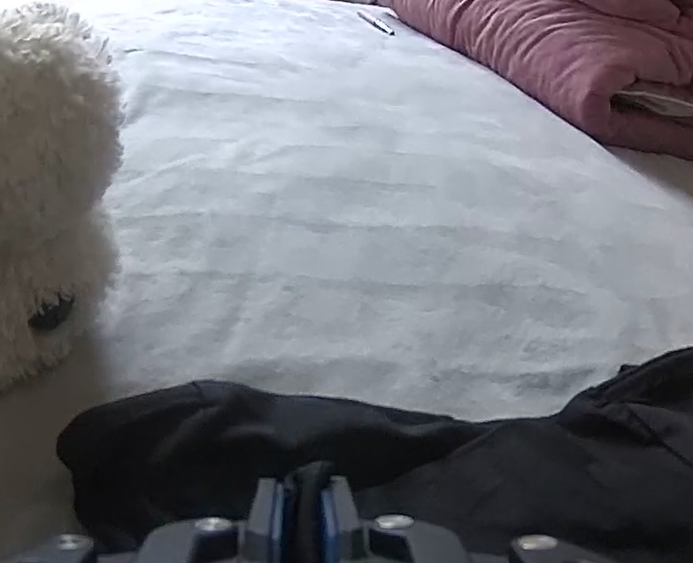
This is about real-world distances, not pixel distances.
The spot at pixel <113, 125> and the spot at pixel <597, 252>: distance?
Around 30.6 centimeters.

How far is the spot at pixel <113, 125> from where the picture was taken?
Estimated at 20.7 centimeters.

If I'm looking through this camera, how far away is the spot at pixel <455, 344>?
It's about 27.8 centimeters away.

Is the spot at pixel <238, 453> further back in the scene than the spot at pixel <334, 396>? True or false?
false

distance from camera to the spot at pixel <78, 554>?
8.5 centimeters.

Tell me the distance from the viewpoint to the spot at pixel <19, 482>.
Close to 16.9 centimeters.

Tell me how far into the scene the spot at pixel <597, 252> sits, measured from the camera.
The spot at pixel <597, 252> sits about 39.9 centimeters away.

